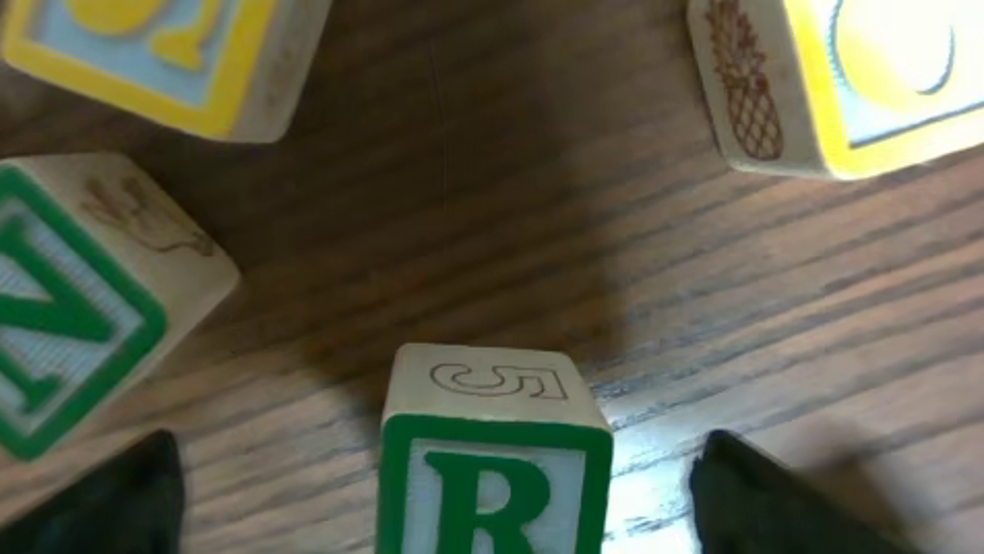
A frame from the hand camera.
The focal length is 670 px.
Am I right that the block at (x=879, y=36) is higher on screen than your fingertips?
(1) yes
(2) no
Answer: 1
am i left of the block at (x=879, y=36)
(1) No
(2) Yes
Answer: 2
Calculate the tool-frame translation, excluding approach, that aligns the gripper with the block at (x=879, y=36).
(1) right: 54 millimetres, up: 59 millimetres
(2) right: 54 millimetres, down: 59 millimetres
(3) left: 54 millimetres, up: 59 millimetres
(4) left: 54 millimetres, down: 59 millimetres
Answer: 1
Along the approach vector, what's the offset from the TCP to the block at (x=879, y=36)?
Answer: 10 millimetres
